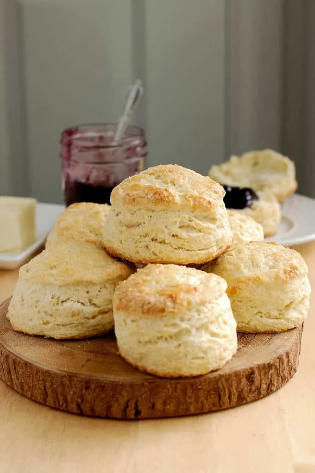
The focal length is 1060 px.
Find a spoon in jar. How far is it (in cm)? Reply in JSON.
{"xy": [128, 109], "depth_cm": 86.1}
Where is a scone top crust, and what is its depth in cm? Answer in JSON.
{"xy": [167, 189], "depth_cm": 57.5}
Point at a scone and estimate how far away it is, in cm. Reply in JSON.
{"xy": [166, 218], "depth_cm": 57.3}
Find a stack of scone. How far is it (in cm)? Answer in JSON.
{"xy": [166, 280], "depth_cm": 54.3}
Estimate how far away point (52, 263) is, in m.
0.58
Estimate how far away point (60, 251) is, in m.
0.59
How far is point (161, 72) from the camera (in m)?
1.04
